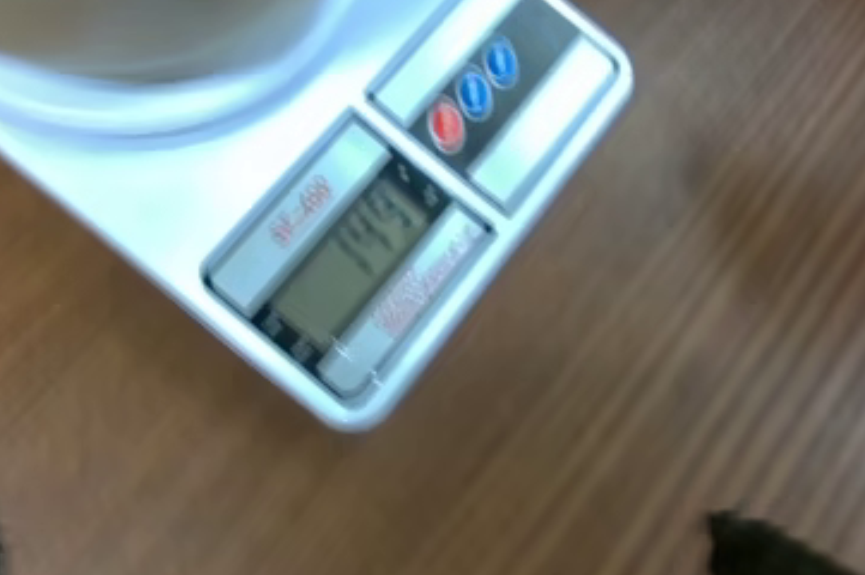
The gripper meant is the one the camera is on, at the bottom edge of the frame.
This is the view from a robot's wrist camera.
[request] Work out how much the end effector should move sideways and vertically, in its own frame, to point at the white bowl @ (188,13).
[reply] Left: 3.7 cm and up: 5.1 cm.
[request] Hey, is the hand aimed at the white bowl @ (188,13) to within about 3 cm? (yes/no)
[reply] No.
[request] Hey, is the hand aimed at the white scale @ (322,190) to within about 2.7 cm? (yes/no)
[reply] Yes.
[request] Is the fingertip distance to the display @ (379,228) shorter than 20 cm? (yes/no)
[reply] Yes.
